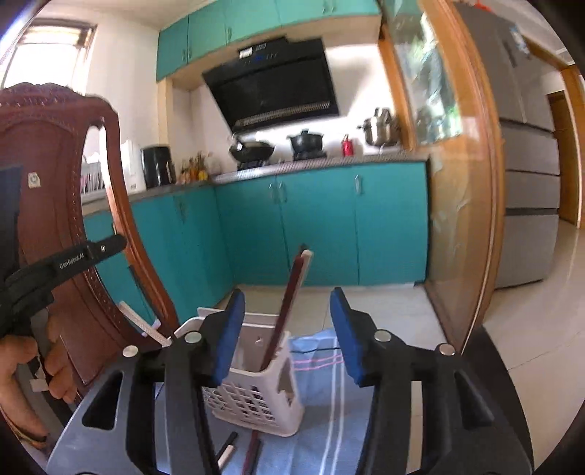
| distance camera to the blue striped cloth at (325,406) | 249 millimetres |
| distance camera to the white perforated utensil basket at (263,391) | 181 millimetres |
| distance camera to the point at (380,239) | 1193 millimetres |
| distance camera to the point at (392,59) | 1126 millimetres |
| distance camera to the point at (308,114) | 1493 millimetres |
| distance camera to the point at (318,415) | 237 millimetres |
